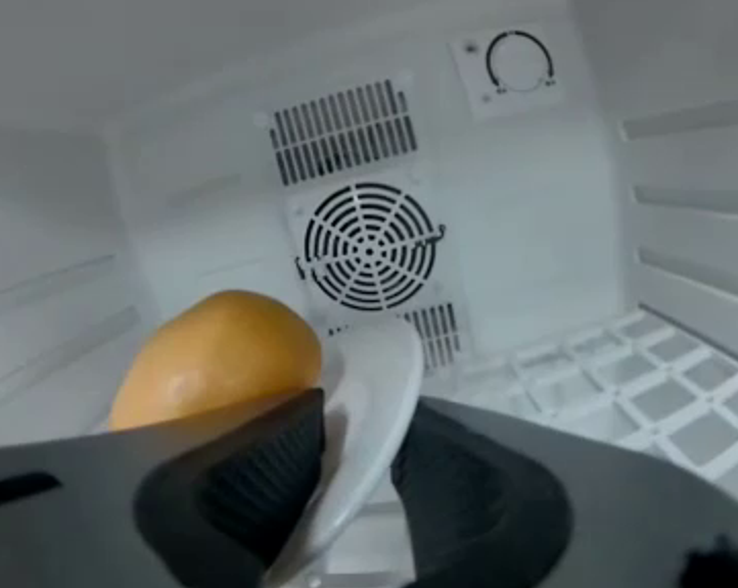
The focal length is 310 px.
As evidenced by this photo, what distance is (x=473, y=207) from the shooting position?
0.578ft

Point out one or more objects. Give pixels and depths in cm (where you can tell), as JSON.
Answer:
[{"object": "round fan grille", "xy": [369, 243], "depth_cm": 18.3}, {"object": "white plate", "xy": [369, 411]}]

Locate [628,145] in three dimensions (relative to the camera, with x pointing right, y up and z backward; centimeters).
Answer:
(16.1, 8.4, -14.3)

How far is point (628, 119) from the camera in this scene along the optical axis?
13.4 centimetres

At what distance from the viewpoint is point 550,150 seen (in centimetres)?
16.1

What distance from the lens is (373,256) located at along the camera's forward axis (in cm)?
18.6

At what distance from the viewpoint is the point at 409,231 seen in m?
0.181

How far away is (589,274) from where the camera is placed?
0.187 metres

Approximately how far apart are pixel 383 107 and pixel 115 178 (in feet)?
0.654

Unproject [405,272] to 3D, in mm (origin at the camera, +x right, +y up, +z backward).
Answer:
(23, 13, -191)

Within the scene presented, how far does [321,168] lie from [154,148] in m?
0.123

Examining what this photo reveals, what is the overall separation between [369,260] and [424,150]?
0.244 feet

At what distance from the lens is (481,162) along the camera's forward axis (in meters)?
0.167

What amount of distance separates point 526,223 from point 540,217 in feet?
0.034

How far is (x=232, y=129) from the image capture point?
16.5 cm

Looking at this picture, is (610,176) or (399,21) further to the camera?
(610,176)

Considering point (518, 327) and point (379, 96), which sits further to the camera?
point (518, 327)

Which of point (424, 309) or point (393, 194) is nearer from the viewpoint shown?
point (393, 194)
